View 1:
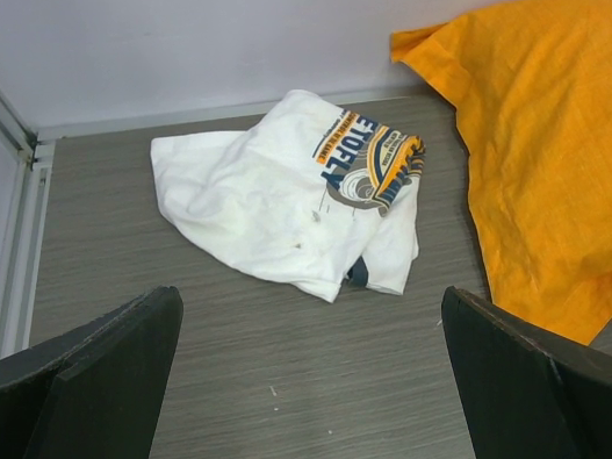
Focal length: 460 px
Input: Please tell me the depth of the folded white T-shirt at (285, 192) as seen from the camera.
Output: 51.9cm
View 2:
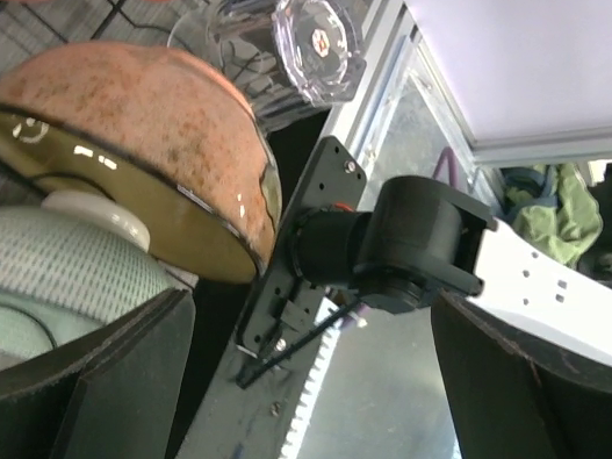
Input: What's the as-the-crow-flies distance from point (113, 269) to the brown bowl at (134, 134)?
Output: 5.4cm
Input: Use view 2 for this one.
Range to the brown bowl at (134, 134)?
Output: 14.7cm
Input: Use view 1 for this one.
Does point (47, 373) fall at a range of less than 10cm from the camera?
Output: Yes
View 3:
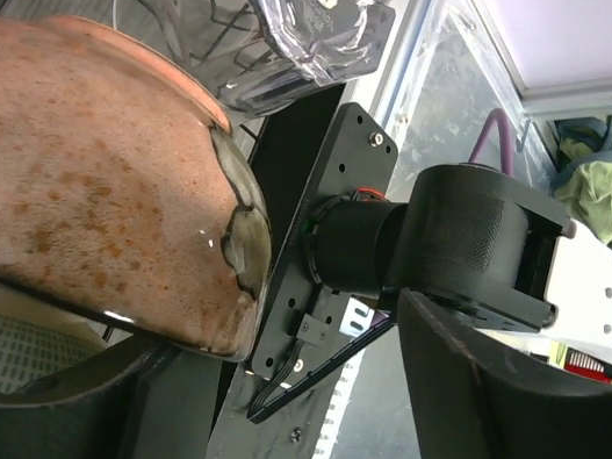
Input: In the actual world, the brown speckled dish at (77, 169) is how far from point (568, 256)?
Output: 21.5cm
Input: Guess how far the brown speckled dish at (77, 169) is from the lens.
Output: 8.8cm
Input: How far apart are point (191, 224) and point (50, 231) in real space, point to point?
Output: 2.8cm
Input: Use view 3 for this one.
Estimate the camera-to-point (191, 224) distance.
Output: 10.1cm
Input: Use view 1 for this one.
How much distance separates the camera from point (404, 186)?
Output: 54.2cm
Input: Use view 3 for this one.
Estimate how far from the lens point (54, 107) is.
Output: 8.9cm
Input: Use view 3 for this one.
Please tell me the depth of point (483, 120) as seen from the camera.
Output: 48.2cm
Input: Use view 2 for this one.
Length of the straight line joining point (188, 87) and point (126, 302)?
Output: 8.0cm
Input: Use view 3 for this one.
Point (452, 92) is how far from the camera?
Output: 43.4cm
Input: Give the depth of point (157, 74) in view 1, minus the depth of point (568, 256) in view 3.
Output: 38.1cm
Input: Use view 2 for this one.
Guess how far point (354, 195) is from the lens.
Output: 43.0cm
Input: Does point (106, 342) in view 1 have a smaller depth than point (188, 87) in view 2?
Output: Yes
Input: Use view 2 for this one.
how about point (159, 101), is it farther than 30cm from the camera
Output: No
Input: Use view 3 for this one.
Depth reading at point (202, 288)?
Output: 10.1cm
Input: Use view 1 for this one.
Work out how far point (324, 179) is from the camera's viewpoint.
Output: 53.4cm
